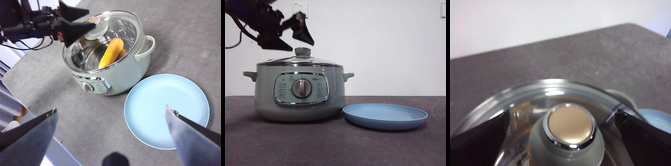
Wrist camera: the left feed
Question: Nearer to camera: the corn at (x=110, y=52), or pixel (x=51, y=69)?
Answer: The corn at (x=110, y=52)

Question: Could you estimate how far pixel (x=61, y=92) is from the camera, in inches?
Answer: Around 22.5 in

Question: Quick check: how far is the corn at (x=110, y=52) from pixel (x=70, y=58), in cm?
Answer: Around 12.0 cm

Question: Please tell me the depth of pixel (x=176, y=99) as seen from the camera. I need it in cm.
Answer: Around 40.3 cm

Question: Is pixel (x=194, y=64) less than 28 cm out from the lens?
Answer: No

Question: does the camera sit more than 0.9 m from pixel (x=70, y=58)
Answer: No

